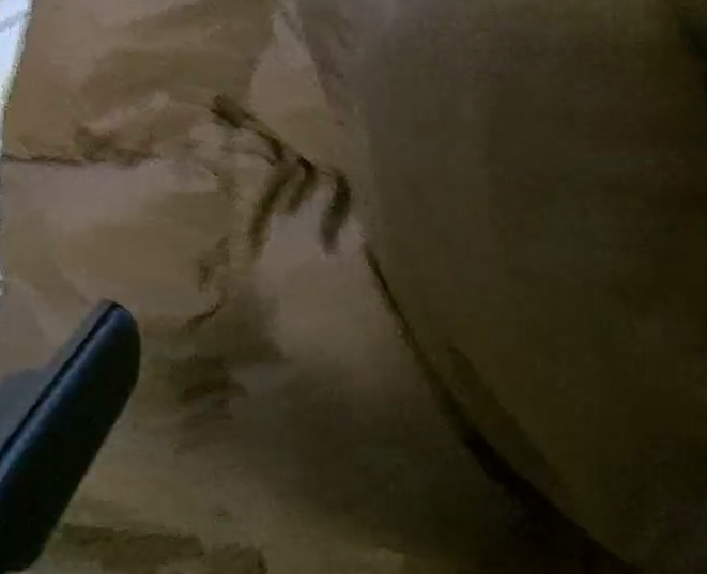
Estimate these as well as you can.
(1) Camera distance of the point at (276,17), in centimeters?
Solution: approx. 17.4 centimeters
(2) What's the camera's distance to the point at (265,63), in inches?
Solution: approx. 6.8 inches
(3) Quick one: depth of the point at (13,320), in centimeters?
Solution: approx. 21.0 centimeters
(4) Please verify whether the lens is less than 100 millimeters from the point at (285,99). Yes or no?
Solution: no
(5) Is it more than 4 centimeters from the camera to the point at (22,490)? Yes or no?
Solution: yes
